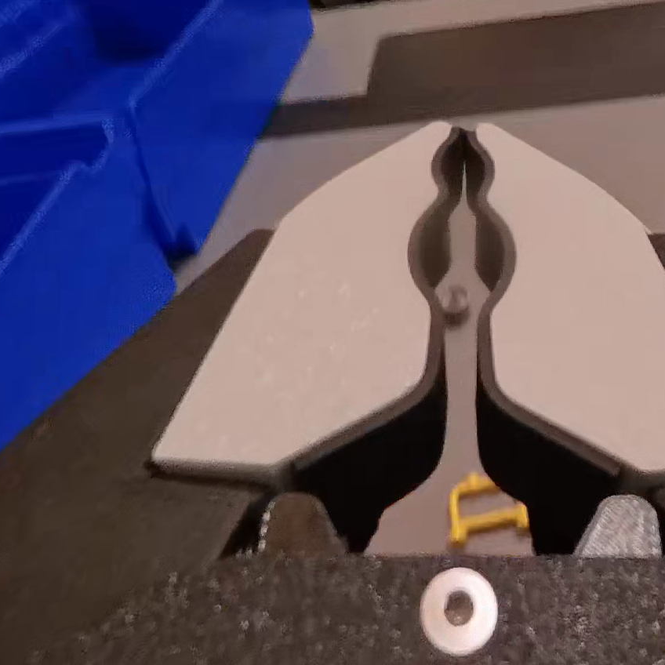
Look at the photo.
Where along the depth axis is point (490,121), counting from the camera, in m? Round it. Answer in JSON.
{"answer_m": 0.37}

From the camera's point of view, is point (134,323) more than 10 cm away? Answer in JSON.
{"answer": true}

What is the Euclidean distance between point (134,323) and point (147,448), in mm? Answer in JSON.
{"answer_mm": 258}

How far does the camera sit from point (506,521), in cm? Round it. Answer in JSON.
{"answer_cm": 23}

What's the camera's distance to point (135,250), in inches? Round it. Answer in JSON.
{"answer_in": 12}

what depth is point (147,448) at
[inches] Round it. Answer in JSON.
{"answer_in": 3}

